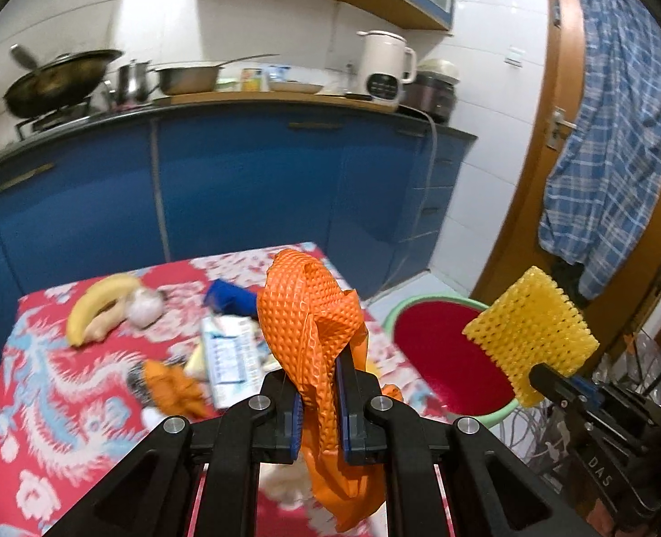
How much deeper does pixel <416, 331> sit in the image than pixel <323, 463>? (Unit: inches) approx. 15.7 inches
How much deeper does pixel <401, 124> sit in the image than pixel <302, 332>? (Unit: inches) approx. 27.1 inches
How much deeper does pixel <218, 342> sit in the image than pixel <301, 359>? (Unit: inches) approx. 6.2 inches
Depth reading at pixel <116, 330>? (Unit: inches) approx. 10.9 inches
What distance is there between pixel <302, 332> and pixel <116, 330>? (Unit: inches) approx. 13.0 inches
